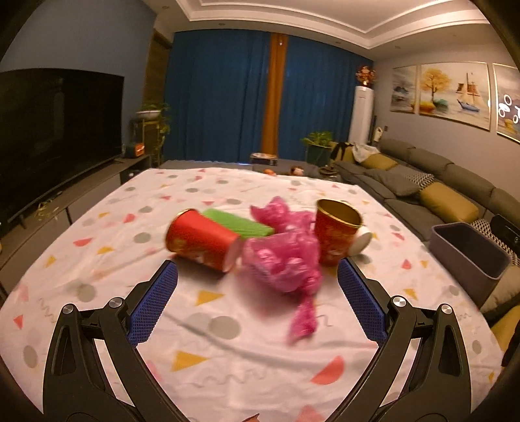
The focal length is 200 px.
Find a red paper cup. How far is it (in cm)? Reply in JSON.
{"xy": [194, 236], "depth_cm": 22.7}
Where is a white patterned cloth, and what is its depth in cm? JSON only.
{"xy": [217, 351], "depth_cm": 14.4}
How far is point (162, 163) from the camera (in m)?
2.887
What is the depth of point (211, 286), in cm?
21.9
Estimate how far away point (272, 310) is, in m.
0.196
